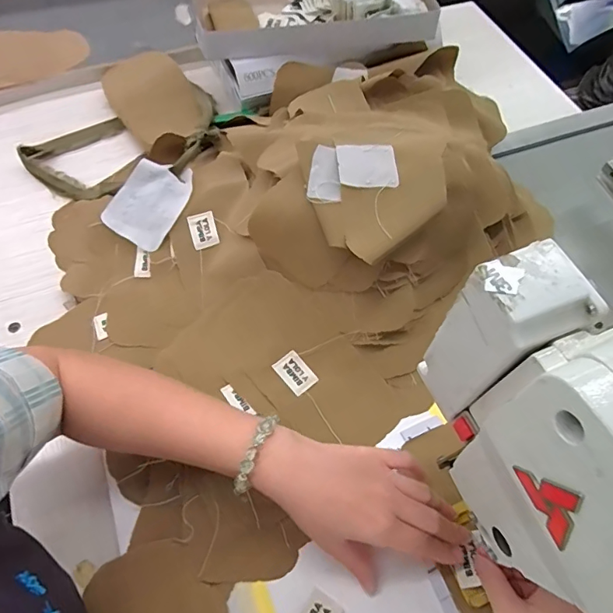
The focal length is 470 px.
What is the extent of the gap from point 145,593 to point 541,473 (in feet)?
1.04

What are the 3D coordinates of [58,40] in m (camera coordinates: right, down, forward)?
(-0.391, -0.420, 0.740)

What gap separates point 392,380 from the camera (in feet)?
1.48

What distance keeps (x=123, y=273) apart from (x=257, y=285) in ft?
0.49

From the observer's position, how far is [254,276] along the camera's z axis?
46.6 centimetres

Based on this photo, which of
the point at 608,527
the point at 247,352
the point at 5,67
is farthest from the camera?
the point at 5,67

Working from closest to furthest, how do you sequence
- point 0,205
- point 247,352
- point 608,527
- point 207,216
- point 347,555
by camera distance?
point 608,527 → point 347,555 → point 247,352 → point 207,216 → point 0,205

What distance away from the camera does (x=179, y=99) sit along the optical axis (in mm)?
641

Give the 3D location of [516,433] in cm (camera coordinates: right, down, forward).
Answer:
(10.1, 6.1, 22.5)

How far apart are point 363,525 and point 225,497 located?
11.8 centimetres

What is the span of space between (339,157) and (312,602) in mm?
369

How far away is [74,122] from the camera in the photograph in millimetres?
639

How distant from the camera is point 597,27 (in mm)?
1146

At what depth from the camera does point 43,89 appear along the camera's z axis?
67.8 centimetres

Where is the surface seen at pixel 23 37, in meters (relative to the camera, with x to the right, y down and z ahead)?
(-0.435, -0.414, 0.723)

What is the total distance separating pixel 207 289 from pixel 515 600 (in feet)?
1.20

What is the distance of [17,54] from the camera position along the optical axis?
714 millimetres

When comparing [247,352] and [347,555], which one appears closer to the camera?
[347,555]

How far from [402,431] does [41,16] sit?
1.00 m

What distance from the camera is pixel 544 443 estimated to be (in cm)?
20.8

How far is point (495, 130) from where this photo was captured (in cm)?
60.2

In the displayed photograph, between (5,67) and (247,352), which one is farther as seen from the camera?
(5,67)

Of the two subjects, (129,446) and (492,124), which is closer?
(129,446)
